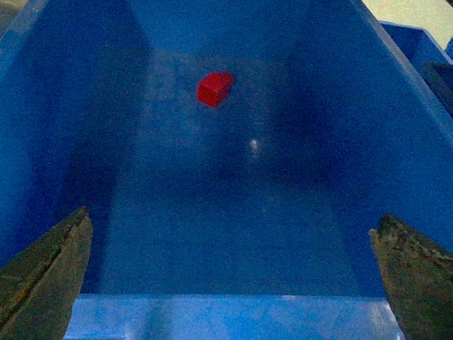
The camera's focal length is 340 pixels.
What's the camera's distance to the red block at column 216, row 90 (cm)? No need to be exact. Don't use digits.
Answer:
Forty-eight centimetres
